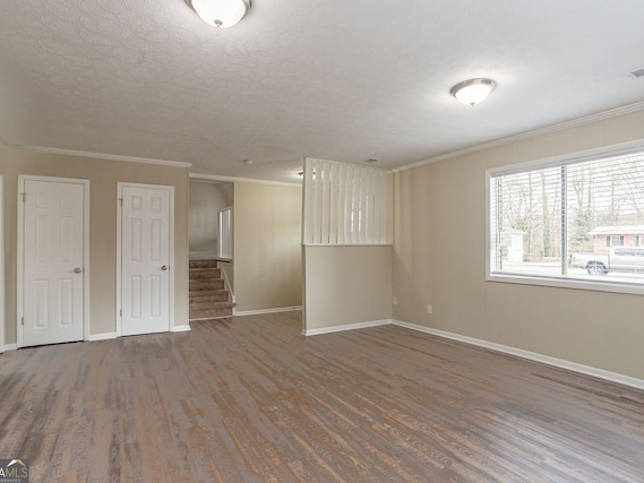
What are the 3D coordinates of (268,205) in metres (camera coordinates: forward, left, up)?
(7.43, 1.05, 0.71)

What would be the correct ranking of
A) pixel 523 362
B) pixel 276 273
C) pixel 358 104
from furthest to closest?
pixel 276 273 → pixel 523 362 → pixel 358 104

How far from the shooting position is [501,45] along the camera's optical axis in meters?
2.44

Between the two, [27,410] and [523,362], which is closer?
[27,410]

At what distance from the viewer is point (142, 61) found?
2.62 m

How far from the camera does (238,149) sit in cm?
501

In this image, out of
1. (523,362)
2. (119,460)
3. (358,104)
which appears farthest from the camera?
(523,362)

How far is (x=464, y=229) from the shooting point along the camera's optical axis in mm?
5105

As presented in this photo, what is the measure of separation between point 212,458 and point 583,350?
11.9 feet

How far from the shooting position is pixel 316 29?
225cm

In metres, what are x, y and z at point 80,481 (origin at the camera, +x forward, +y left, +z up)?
(2.03, 1.30, -1.29)

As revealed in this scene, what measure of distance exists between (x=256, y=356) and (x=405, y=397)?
1.88 m

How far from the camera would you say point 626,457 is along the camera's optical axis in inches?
90.1

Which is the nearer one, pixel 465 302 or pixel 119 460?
pixel 119 460

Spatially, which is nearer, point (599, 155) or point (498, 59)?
point (498, 59)

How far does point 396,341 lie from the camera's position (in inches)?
202

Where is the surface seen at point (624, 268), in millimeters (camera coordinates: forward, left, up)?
(3608, -2853, -257)

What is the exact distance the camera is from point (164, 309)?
563 centimetres

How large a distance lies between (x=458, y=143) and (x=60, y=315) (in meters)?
5.60

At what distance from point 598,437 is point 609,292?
1.67 metres

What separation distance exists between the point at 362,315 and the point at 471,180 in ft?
8.48

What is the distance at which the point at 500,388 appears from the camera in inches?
133

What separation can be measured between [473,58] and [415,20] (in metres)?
0.67
